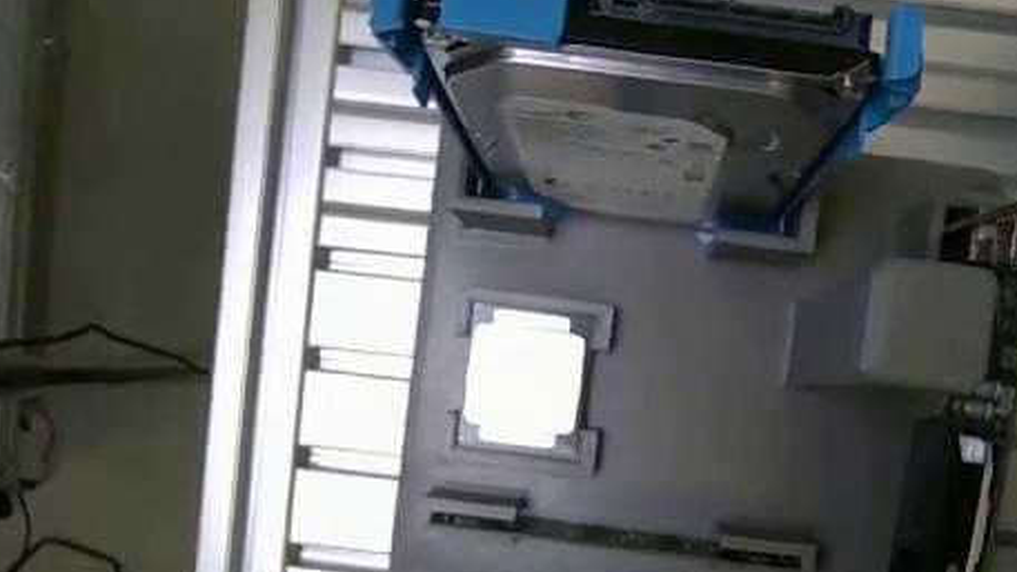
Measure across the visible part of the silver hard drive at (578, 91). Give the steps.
True size: about 11.1 cm
Endpoints: (400, 64), (866, 136)
Size in the image = sqrt((866 - 400)^2 + (136 - 64)^2) = 472 px
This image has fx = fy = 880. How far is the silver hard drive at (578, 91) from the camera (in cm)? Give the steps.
Depth = focal length * true size / size in the image = 880 * 11.1 / 472 = 20.7 cm
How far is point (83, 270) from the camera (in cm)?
116.4
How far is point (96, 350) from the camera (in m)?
1.166
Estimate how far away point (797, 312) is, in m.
0.330
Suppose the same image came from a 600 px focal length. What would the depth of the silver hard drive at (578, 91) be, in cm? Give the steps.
Depth = focal length * true size / size in the image = 600 * 11.1 / 472 = 14.1 cm
